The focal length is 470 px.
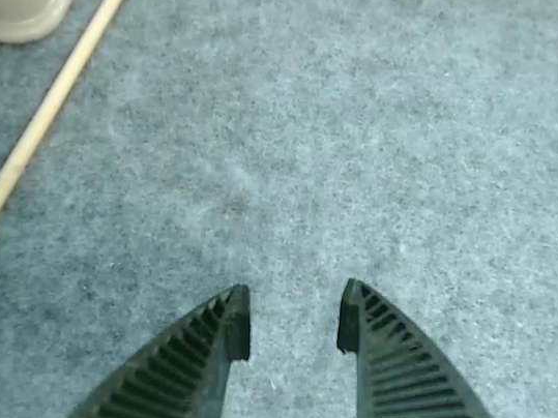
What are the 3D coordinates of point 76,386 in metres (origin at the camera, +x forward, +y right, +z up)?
(0.143, -0.061, -0.054)

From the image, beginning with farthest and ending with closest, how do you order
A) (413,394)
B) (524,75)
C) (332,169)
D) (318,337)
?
(524,75) → (332,169) → (318,337) → (413,394)

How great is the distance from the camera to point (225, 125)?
0.179 m

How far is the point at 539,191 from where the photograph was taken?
0.197 metres

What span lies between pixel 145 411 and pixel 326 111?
0.137 m

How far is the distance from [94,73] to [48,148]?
0.034m

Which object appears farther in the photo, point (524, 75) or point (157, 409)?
point (524, 75)

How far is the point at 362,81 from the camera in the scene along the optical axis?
198mm

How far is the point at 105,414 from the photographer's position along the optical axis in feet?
0.271

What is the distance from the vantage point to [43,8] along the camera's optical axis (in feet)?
0.568

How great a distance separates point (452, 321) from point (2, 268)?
0.508ft

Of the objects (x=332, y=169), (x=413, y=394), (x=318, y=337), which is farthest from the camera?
(x=332, y=169)

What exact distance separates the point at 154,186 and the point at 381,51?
0.115 meters

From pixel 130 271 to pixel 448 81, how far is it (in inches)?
6.11

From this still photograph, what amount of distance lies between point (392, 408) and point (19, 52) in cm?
17.4

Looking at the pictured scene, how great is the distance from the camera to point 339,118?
0.624 ft

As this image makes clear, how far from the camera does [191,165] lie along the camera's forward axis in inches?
6.75

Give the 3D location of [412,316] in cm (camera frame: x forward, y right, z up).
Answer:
(17.0, 4.9, -3.9)

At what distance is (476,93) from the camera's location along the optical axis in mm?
207

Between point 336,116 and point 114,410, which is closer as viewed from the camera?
point 114,410

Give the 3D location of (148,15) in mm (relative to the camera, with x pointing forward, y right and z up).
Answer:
(188, -52, 78)

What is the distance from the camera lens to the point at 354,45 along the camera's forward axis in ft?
0.666

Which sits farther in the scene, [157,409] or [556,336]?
[556,336]
